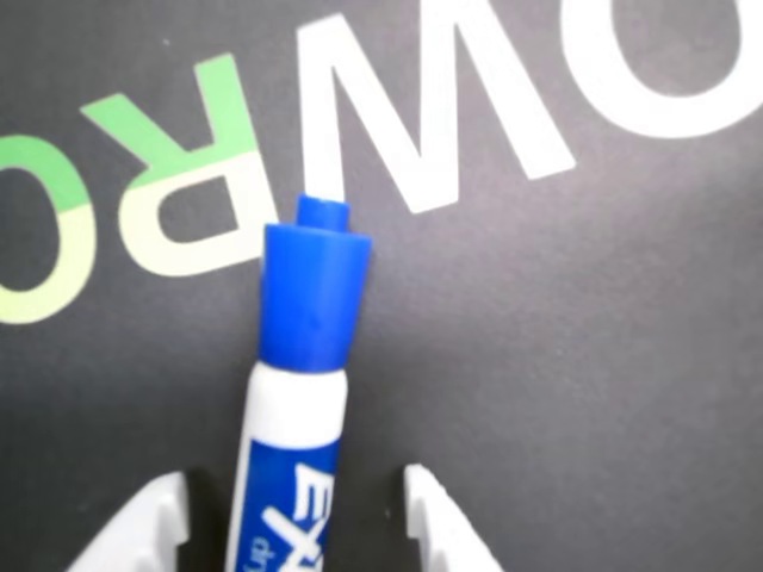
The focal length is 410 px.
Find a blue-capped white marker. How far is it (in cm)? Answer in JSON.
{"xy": [314, 262], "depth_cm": 6.1}
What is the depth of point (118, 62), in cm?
8.0
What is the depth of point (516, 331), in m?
0.076
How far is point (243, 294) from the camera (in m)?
0.081
